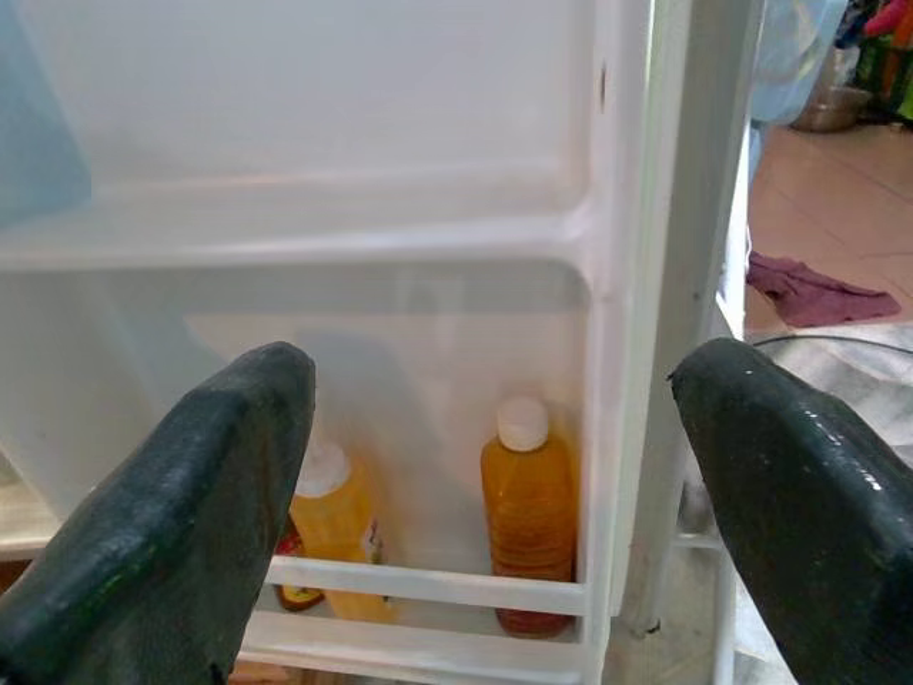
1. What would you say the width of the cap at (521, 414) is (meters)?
0.028 m
